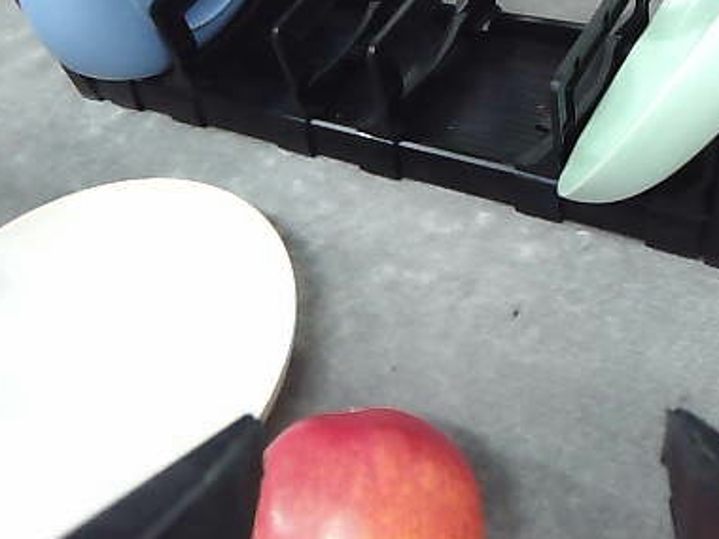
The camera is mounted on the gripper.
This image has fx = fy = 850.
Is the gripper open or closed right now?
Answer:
The gripper is open, with its two jaws spread apart.
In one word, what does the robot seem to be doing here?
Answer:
Grasping
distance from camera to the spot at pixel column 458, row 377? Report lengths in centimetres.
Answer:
34.3
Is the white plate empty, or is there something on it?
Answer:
The part of the white plate that can be seen is empty.
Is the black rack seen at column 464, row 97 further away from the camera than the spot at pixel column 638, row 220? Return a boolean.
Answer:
true
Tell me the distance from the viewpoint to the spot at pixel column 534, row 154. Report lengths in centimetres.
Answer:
37.0
